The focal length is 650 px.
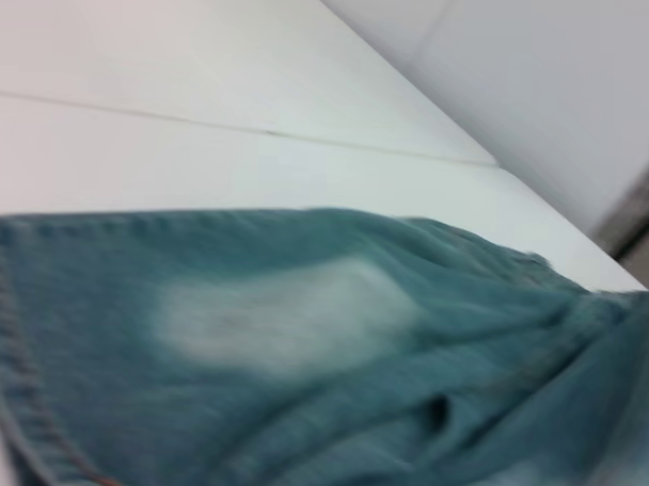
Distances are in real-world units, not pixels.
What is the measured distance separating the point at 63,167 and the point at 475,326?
0.283m

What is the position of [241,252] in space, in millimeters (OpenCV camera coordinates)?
(-51, 6, 397)

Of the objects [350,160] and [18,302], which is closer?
[18,302]

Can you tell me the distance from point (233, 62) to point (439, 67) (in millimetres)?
478

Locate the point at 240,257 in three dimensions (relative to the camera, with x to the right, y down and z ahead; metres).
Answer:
(-0.051, 0.009, 0.393)

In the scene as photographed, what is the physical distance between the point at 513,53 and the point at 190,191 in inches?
27.84

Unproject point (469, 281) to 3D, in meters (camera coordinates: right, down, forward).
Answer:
(0.109, 0.029, 0.491)

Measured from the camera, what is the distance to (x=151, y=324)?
0.313m

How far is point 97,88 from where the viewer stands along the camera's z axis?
475 millimetres

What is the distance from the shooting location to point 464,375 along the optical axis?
38.6cm

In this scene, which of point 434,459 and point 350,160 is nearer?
point 434,459

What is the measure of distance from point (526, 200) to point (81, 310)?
68.9cm

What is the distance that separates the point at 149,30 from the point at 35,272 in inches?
15.31

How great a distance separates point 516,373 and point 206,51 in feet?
1.427

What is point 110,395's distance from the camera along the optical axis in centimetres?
26.7

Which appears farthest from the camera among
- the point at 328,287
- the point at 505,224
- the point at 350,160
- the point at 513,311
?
the point at 505,224

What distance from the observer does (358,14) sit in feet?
3.732

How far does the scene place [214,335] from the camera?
32.3 cm

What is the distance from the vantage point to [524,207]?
32.95 inches

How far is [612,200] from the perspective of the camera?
0.913 m

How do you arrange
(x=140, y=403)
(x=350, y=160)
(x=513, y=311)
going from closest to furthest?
(x=140, y=403) → (x=513, y=311) → (x=350, y=160)

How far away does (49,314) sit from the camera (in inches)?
11.25

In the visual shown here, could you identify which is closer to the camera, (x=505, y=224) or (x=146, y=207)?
(x=146, y=207)
